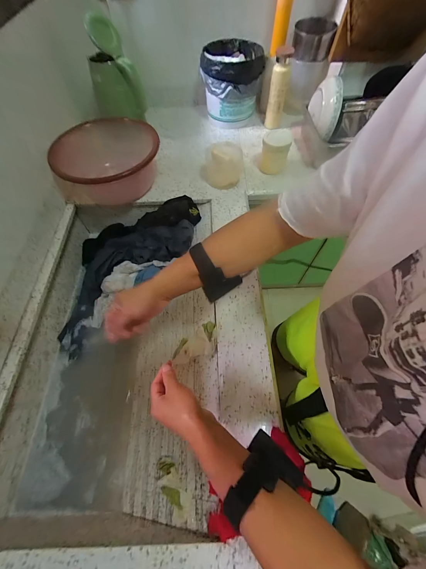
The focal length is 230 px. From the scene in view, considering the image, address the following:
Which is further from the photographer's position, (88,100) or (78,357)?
(88,100)

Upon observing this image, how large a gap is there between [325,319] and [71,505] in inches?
25.27

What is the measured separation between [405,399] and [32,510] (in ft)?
2.338

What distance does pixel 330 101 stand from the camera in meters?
0.717

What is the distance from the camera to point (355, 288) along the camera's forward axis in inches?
9.98

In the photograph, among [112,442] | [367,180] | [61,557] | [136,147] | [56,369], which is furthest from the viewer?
[136,147]

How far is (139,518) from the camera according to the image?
45.9 cm

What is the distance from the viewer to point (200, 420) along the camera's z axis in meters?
0.288

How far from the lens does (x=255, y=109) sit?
0.907 metres

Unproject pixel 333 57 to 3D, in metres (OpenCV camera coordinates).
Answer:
(0.370, -0.697, 0.710)

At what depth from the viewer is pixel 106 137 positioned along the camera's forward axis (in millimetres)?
696

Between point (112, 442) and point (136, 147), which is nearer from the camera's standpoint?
point (112, 442)

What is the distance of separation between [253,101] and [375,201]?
34.90 inches

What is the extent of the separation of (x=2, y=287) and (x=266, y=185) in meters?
0.749

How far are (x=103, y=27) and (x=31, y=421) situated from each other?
1.088 meters

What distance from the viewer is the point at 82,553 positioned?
0.356m

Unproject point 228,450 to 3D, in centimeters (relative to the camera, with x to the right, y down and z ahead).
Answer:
(1.8, 19.0, 26.4)

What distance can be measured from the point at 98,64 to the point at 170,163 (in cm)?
31.7

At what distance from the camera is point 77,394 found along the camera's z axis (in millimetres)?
605

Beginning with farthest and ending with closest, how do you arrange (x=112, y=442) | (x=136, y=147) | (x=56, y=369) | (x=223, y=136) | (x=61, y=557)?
(x=223, y=136), (x=136, y=147), (x=56, y=369), (x=112, y=442), (x=61, y=557)

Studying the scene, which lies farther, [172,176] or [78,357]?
[172,176]

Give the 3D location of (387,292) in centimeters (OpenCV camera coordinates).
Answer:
(16.3, 0.7, 21.5)

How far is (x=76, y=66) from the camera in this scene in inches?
26.96
